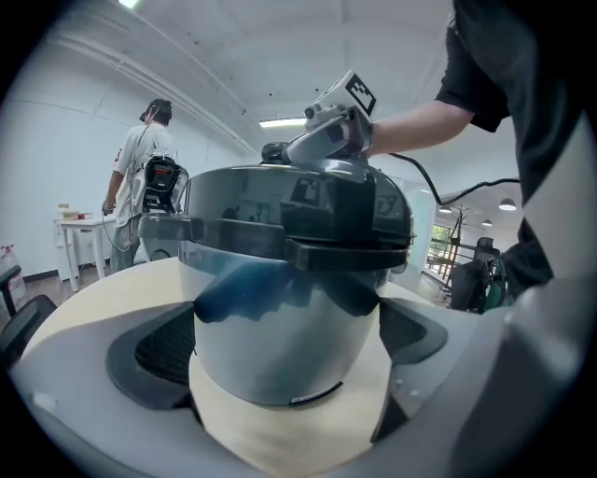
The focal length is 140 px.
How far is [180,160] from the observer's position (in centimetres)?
209.7

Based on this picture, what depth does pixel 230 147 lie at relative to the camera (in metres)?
3.337

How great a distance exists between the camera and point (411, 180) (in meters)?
2.999

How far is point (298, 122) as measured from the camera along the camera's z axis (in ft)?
7.724

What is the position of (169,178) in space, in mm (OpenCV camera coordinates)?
(-808, -376, 678)

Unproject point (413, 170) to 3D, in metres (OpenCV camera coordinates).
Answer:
(3.184, -1.817, 2.923)

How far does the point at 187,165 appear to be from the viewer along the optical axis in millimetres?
2301

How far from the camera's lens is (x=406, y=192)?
10.176 feet

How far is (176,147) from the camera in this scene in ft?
6.344

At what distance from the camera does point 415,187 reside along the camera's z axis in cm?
300.9

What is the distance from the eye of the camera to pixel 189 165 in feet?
7.677
